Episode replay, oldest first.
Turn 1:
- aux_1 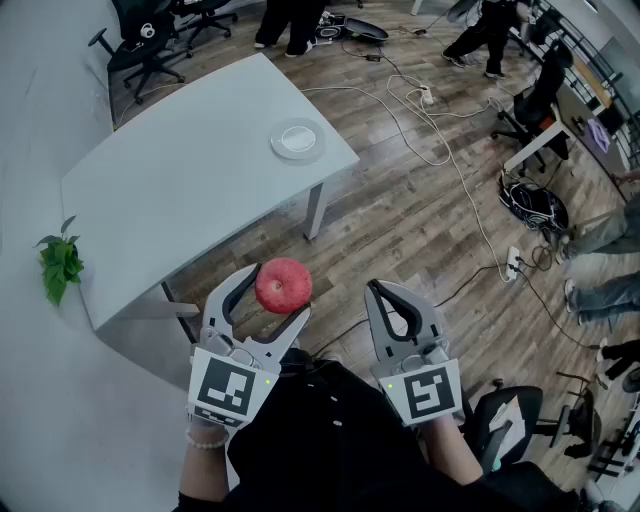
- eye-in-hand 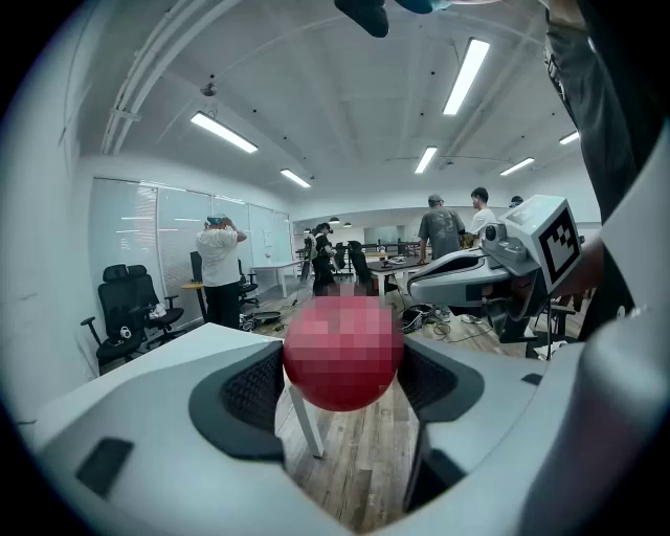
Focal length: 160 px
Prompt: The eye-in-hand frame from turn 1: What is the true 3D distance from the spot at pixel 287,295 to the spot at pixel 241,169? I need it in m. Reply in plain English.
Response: I get 3.22 m.

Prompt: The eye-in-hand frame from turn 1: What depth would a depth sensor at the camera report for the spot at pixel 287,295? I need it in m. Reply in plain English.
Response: Approximately 3.51 m.

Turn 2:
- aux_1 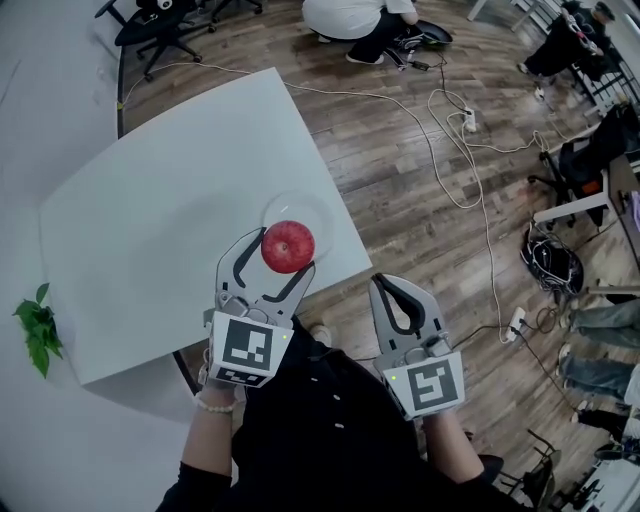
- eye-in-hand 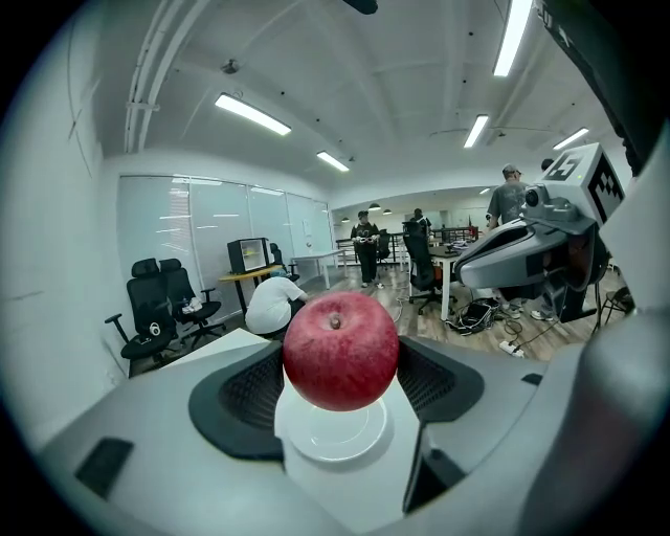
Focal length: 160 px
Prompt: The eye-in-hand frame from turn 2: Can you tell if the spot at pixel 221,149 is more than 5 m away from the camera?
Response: no

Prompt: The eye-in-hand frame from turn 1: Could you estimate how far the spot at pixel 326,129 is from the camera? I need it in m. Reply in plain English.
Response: Somewhere near 2.82 m.

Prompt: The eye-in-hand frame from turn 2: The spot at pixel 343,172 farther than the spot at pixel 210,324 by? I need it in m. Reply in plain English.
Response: Depth difference is 2.65 m.

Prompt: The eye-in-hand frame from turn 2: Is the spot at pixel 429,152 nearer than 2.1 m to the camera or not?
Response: no

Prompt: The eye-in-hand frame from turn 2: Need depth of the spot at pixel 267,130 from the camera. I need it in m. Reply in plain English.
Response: About 2.42 m.

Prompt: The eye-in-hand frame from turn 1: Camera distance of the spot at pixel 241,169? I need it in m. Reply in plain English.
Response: Estimated at 3.09 m.

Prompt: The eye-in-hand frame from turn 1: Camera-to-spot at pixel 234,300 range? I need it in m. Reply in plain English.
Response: Its depth is about 1.54 m.

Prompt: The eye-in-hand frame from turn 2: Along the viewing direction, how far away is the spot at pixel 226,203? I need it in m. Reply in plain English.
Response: About 2.24 m.

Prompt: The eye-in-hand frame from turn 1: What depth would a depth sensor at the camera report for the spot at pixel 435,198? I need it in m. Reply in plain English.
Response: I'd say 1.81 m.

